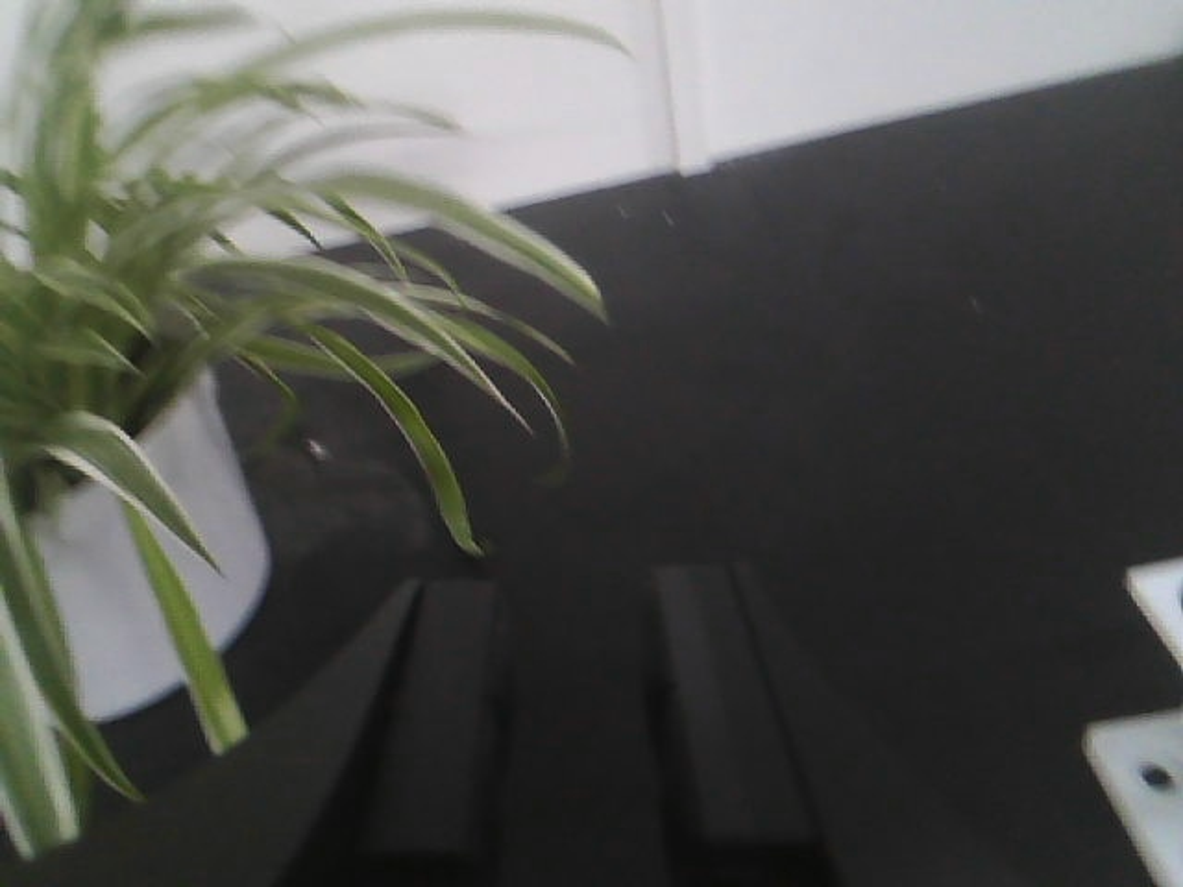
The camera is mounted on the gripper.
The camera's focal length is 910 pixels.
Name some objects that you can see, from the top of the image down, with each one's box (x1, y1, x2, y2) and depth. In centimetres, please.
1. green potted spider plant: [0, 0, 616, 857]; 33.8 cm
2. white plastic object: [33, 373, 270, 721]; 38.2 cm
3. white plastic object: [1126, 558, 1183, 667]; 27.1 cm
4. white plastic object: [1085, 710, 1183, 887]; 31.3 cm

